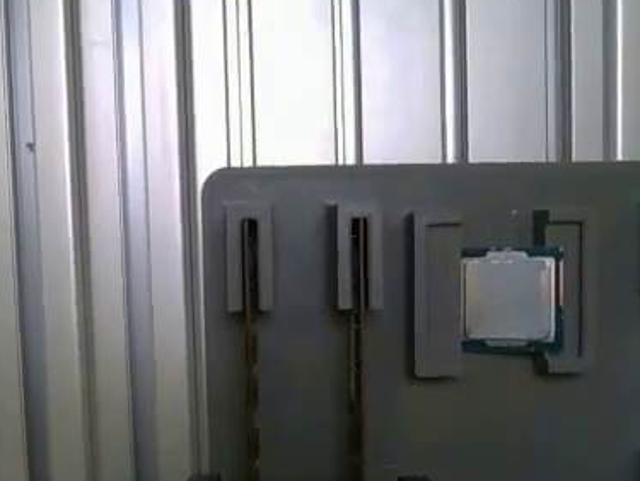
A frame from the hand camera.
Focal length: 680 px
### More than 18 inches between the camera and the spot at (161, 249)? Reply YES or NO.
NO

### More than 8 inches between the camera and the spot at (488, 29)? Reply YES or NO.
YES

### More than 4 inches between the camera and the spot at (23, 101)? Reply YES or NO.
YES

### More than 20 inches between the camera and the spot at (565, 398)? Reply YES or NO.
NO

